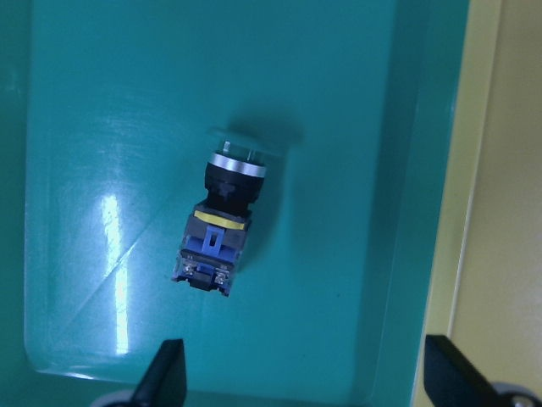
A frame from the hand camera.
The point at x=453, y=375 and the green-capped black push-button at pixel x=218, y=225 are 11.3 cm apart.
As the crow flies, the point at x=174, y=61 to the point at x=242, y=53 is 3.7 cm.
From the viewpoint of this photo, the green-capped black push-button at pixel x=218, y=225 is 18.7 cm away.
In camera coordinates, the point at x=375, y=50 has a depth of 20.6 cm.
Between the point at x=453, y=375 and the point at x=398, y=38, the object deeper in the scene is the point at x=398, y=38.
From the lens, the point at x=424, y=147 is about 20.7 cm away.
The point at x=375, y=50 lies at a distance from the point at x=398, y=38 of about 1.3 cm.
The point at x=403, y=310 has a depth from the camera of 21.7 cm.
